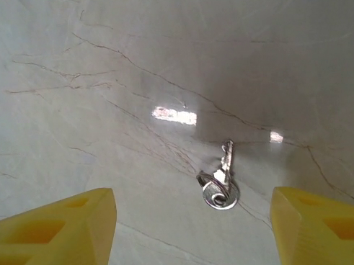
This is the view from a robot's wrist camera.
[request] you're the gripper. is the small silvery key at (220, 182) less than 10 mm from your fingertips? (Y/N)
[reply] N
